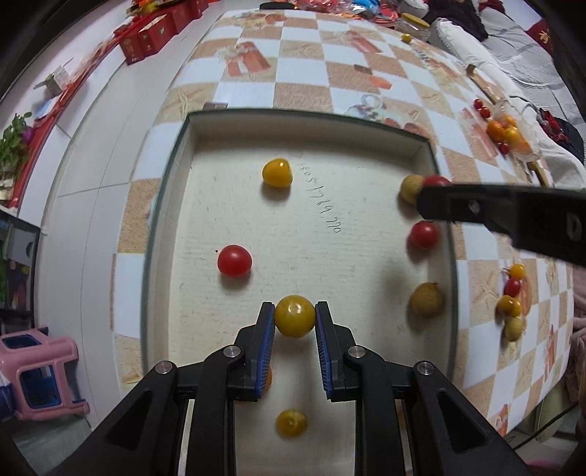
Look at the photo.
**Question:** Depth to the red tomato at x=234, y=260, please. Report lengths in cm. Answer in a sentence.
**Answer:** The red tomato at x=234, y=260 is at a depth of 13.5 centimeters.

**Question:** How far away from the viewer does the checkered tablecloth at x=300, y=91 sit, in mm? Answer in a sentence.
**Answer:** The checkered tablecloth at x=300, y=91 appears at a camera distance of 202 millimeters.

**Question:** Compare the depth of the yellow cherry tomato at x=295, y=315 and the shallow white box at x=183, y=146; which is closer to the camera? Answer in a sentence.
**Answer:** In the comparison between the yellow cherry tomato at x=295, y=315 and the shallow white box at x=183, y=146, the closer to the camera is the yellow cherry tomato.

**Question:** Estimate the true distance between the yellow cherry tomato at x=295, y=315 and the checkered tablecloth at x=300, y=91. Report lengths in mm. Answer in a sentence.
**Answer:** The actual distance between the yellow cherry tomato at x=295, y=315 and the checkered tablecloth at x=300, y=91 is close to 225 millimeters.

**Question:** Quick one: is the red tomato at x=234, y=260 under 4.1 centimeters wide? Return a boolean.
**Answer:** True

